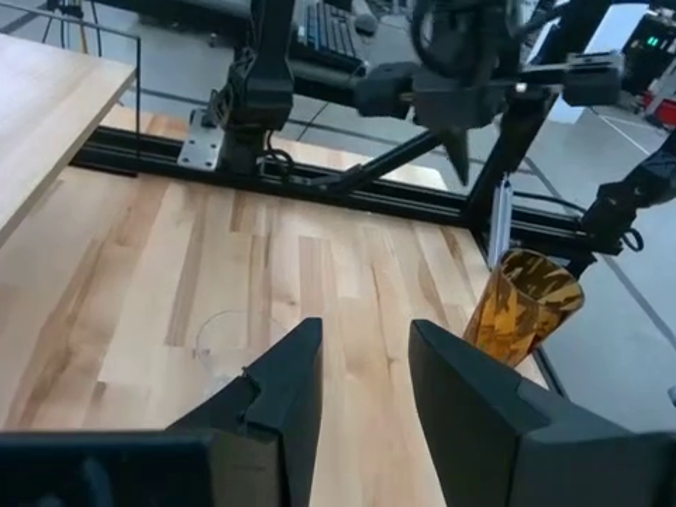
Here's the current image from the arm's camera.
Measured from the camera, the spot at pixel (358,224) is twenty-five inches away.
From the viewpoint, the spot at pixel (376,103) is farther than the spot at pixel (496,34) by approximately three inches.
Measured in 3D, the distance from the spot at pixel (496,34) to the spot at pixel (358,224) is fifteen inches.
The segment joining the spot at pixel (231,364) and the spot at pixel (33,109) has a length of eleven inches.
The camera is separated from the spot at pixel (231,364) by sixteen inches.
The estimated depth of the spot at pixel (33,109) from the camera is fifteen inches.
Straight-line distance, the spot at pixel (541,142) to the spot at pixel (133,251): one hundred forty-nine inches.
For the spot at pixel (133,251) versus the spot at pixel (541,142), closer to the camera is the spot at pixel (133,251).
